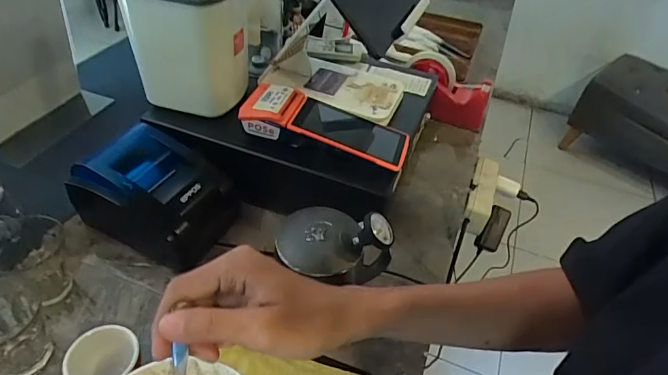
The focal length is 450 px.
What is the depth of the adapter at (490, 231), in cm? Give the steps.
Edge pixels: (502, 207), (482, 250)
Actual size: about 7.8 cm
Size in the image = sqrt((502 - 482)^2 + (250 - 207)^2) = 47 px
Depth = focal length * actual size / size in the image = 450 * 7.8 / 47 = 74.7 cm
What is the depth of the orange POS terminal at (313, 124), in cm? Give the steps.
Edge pixels: (241, 105), (409, 147)
Actual size: about 22.9 cm
Size in the image = sqrt((409 - 241)^2 + (147 - 105)^2) = 173 px
Depth = focal length * actual size / size in the image = 450 * 22.9 / 173 = 59.6 cm
